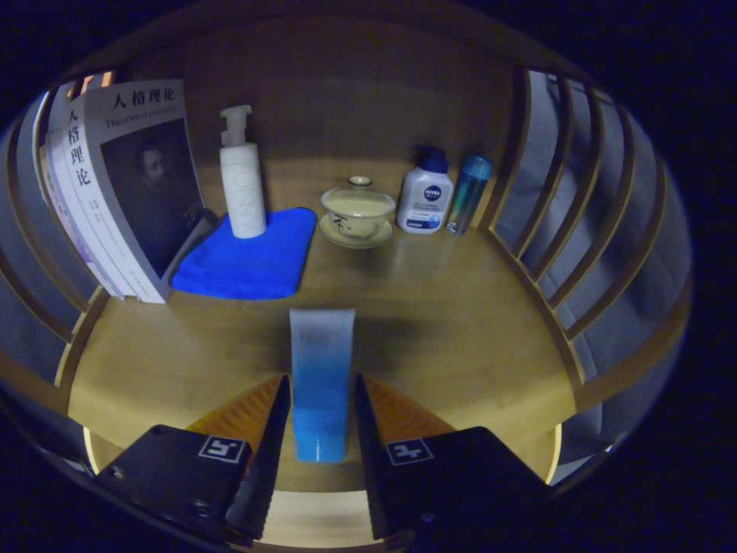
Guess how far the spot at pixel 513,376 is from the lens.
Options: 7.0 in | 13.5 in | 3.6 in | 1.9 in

7.0 in

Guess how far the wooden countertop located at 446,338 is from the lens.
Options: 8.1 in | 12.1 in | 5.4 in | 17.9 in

8.1 in

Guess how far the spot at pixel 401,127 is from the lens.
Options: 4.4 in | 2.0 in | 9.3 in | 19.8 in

9.3 in

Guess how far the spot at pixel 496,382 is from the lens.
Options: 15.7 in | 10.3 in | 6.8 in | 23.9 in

6.8 in

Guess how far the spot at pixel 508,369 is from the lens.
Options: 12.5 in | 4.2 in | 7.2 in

7.2 in

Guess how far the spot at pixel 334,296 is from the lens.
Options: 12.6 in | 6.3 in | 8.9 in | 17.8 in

8.9 in

